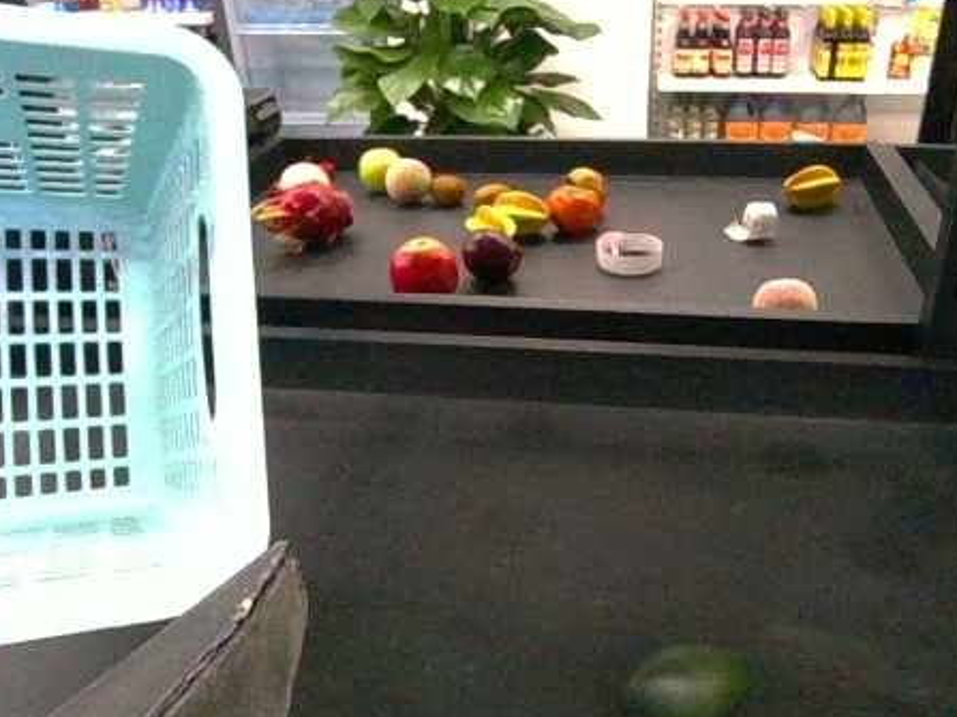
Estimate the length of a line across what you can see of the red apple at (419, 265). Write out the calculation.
Physical span ≈ 8.8 cm
Edges: (390, 265), (457, 265)
Span in the image = 457 − 390 = 67 px
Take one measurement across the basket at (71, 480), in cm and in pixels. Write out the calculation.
Physical span ≈ 26.9 cm
Edges: (71, 16), (71, 630)
Span in the image = 630 − 16 = 614 px
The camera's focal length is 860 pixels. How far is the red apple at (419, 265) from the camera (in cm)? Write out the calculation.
Distance from the camera = focal length × physical span ÷ span in the image = 860 × 8.8 ÷ 67 = 113.0 cm
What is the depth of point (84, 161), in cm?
47.9
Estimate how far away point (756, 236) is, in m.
1.331
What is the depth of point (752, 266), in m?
1.259
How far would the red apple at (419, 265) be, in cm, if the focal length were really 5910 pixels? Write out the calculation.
Distance from the camera = focal length × physical span ÷ span in the image = 5910 × 8.8 ÷ 67 = 776.2 cm
